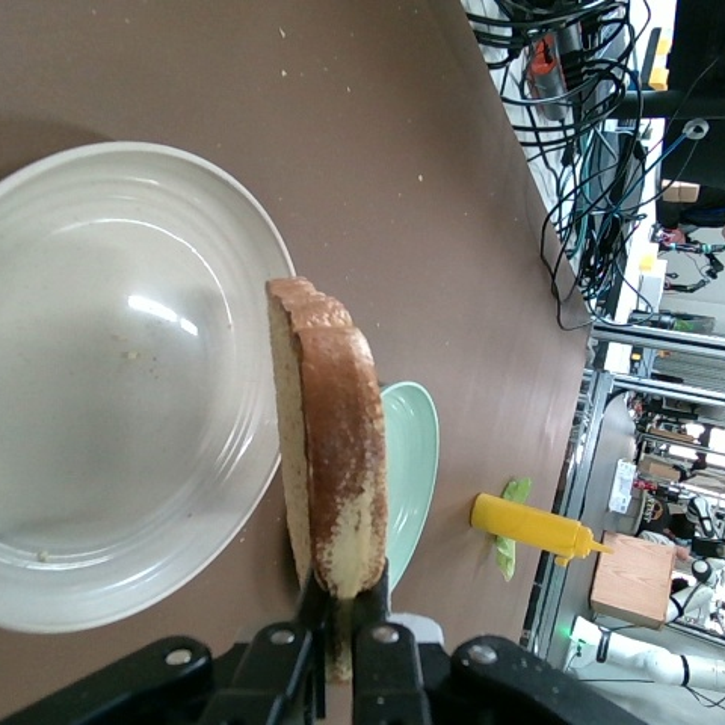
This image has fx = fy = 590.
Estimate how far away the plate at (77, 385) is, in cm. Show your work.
Actual size ~ 19.5 cm
Edges: (95, 145), (95, 626)
Size in pixels = 626 - 145 = 481 px
Distance = focal length * actual size / size in pixels = 590 * 19.5 / 481 = 23.9 cm
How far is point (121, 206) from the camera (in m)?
0.230
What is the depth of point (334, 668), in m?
0.136
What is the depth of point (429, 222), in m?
0.506
